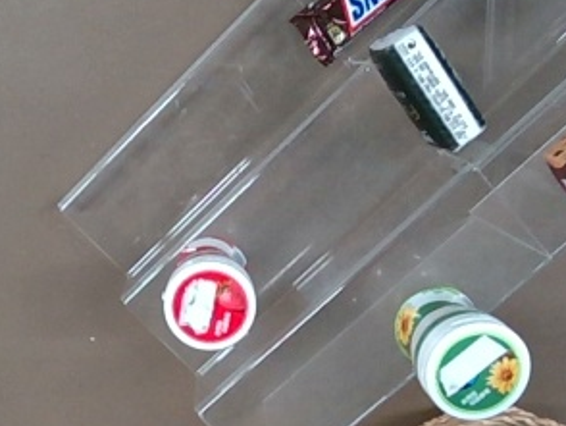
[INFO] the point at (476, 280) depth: 19.4 inches
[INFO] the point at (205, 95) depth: 22.6 inches
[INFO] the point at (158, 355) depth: 24.0 inches
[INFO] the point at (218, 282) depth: 16.0 inches
